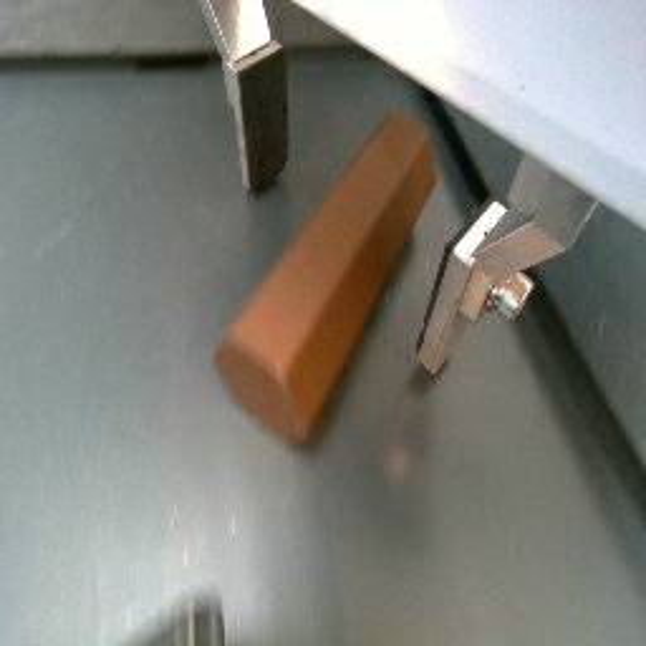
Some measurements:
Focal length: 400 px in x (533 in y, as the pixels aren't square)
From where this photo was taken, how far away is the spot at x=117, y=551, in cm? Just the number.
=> 10.2
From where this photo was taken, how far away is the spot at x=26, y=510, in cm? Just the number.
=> 10.5
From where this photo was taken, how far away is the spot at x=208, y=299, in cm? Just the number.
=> 14.2
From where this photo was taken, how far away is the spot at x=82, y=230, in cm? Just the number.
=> 15.3
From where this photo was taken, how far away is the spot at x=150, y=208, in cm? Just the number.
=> 16.1
